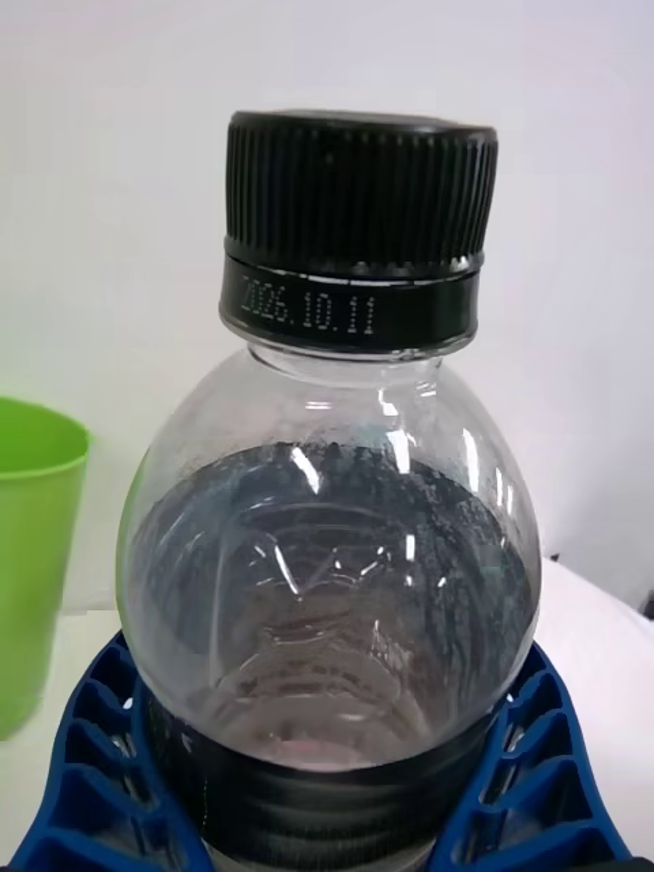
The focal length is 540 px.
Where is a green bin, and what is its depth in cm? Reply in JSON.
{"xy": [27, 545], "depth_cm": 35.4}
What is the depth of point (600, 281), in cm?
79.4
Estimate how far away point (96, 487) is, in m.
0.519
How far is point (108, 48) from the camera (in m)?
0.392
